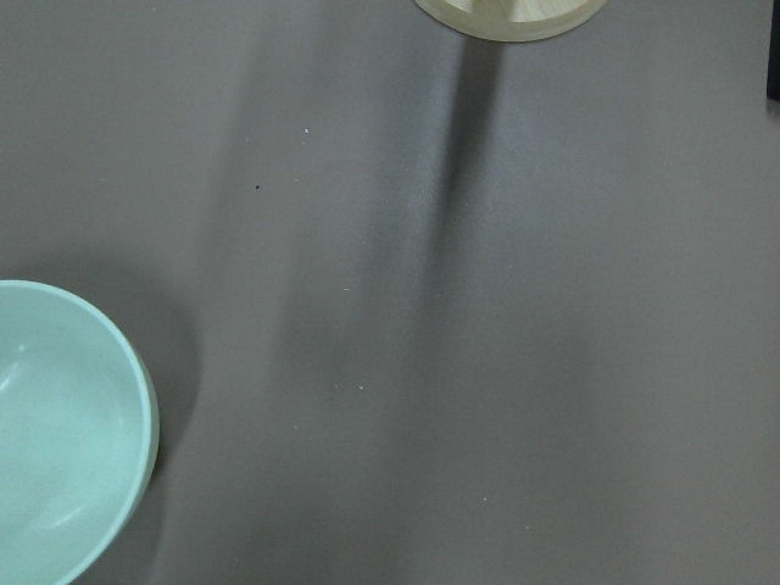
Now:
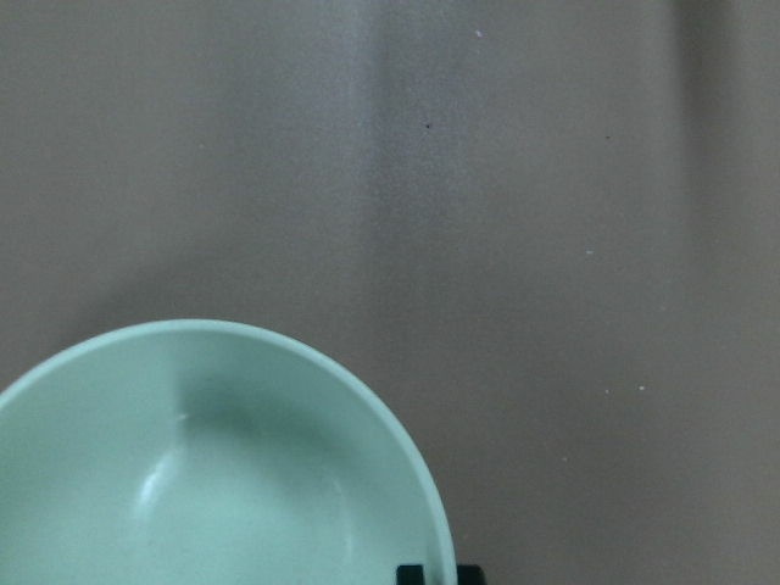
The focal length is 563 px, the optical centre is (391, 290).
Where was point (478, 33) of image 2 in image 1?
[304, 130]
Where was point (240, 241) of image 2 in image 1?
[111, 245]
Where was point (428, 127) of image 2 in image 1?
[254, 188]
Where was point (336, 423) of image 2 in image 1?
[126, 367]
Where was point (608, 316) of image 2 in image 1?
[347, 334]
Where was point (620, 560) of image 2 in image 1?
[316, 501]
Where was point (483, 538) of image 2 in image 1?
[225, 469]
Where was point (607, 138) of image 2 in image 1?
[376, 213]
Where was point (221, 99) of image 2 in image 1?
[121, 150]
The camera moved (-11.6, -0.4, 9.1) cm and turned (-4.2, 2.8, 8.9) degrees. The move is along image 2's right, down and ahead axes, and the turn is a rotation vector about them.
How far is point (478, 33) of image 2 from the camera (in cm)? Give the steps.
Match in image 1: (304, 130)
Lens distortion: small
Without the rotation = (304, 130) rotated by (4.2, -2.8, -8.9) degrees = (245, 101)
Disparity in x = 245 - 478 = -233 px
Pixels from centre = 245 - 391 = -146 px
Depth = (focal length * move right - pixels from centre * move ahead) / disparity = (563 * (-11.6) - (-146) * 9.1) / (-233) = (-6530.8 - (-1328.6)) / (-233) = -5202.2 / (-233) = 22.3 cm
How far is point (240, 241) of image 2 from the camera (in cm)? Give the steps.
Match in image 1: (111, 245)
Lens distortion: small
Without the rotation = (111, 245) rotated by (4.2, -2.8, -8.9) degrees = (67, 249)
Disparity in x = 67 - 240 = -173 px
Pixels from centre = 67 - 391 = -324 px
Depth = (focal length * move right - pixels from centre * move ahead) / disparity = (563 * (-11.6) - (-324) * 9.1) / (-173) = (-6530.8 - (-2948.4)) / (-173) = -3582.4 / (-173) = 20.7 cm
